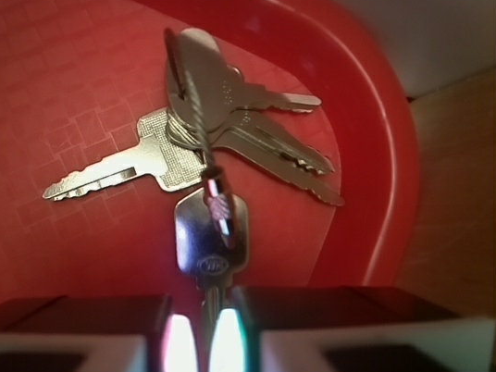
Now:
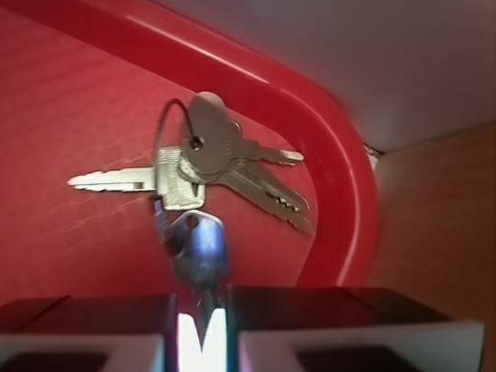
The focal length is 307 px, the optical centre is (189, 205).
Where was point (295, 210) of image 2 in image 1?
[317, 174]
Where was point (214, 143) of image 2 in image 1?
[209, 91]
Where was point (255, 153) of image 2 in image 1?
[263, 100]
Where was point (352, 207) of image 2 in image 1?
[387, 162]
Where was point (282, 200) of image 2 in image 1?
[301, 162]
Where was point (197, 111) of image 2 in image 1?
[184, 50]
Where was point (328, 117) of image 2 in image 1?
[353, 47]
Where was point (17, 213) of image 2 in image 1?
out of view
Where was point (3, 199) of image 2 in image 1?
out of view
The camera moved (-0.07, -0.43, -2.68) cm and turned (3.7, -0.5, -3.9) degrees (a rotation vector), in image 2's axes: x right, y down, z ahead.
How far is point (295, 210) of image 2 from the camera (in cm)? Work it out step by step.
Match in image 1: (317, 174)
Lens distortion: small
With the camera's turn undone = (317, 174) rotated by (-3.7, 0.5, 3.9) degrees = (321, 203)
Parallax in x = 321 − 295 = 26 px
Pixels from centre = 321 − 189 = 132 px
Depth = (focal length × move right − pixels from centre × move ahead) ÷ parallax = (307 × (-0.07) − 132 × (-2.68)) ÷ 26 = (-21.49 − (-353.76)) ÷ 26 = 332.27 ÷ 26 = 12.8 cm
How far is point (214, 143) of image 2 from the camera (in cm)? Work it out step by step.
Match in image 1: (209, 91)
Lens distortion: small
With the camera's turn undone = (209, 91) rotated by (-3.7, 0.5, 3.9) degrees = (218, 115)
Parallax in y = 115 − 143 = -28 px
Pixels from centre = 115 − 205 = -90 px
Depth = (focal length × move down − pixels from centre × move ahead) ÷ parallax = (307 × (-0.43) − (-90) × (-2.68)) ÷ (-28) = (-132.01 − 241.2) ÷ (-28) = -373.21 ÷ (-28) = 13.3 cm
